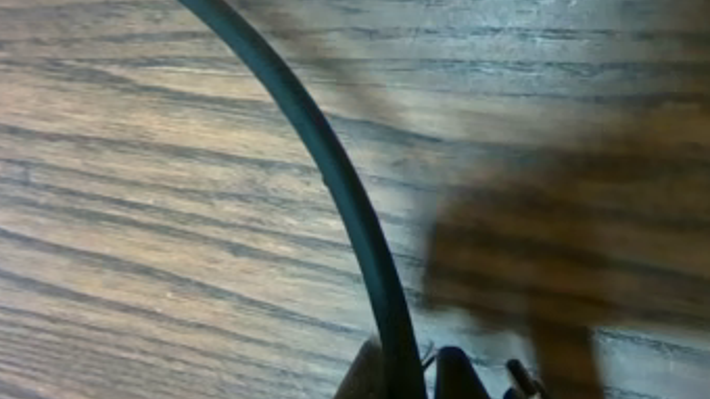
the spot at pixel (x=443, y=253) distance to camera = 10.3 cm
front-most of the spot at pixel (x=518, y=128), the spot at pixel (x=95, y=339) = the spot at pixel (x=518, y=128)
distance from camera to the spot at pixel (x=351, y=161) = 10.2 cm
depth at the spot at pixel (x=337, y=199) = 10.0 cm
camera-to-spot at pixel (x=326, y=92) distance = 9.9 cm
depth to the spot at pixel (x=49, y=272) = 13.8 cm
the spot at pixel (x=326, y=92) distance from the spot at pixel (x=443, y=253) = 3.0 cm
